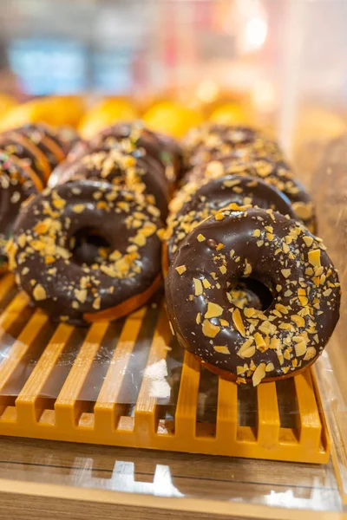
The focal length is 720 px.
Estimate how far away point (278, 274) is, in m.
0.365
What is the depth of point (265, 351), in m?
0.347
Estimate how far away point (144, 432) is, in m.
0.350
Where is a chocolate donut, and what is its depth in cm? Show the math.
Pixel: (249, 326)
Edges: (192, 232), (315, 359)
Span in pixels = sqrt((315 - 192)^2 + (359 - 232)^2) = 177 px
Actual span: about 8.8 cm
Depth = focal length * actual span / span in pixels = 720 * 8.8 / 177 = 35.8 cm
